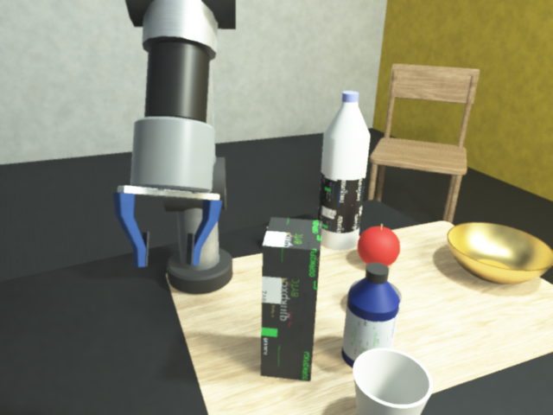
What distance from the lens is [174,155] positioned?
0.378 m

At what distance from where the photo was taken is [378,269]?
1.880 feet

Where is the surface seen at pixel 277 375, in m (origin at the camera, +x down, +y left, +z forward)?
(0.225, -0.002, 0.590)

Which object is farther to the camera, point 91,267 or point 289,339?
point 91,267

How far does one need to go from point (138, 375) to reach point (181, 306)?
0.152m

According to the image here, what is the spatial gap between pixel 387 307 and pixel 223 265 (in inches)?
12.56

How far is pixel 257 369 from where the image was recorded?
1.987ft

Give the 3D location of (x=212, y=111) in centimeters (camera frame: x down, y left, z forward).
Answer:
(-14.3, 9.6, 65.8)

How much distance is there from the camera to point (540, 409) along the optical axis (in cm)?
55.7

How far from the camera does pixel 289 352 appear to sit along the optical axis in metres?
0.572

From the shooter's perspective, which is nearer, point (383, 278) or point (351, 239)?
point (383, 278)

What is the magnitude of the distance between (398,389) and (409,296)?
250 millimetres

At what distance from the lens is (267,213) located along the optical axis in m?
2.584

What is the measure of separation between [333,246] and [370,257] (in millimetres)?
104

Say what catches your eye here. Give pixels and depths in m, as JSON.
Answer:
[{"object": "cup", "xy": [390, 383], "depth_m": 0.547}, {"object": "bottle", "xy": [343, 175], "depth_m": 0.841}, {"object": "bowl", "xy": [498, 252], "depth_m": 0.889}]

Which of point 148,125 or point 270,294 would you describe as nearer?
point 148,125

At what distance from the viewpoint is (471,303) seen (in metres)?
0.756

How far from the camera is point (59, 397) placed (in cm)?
55.6
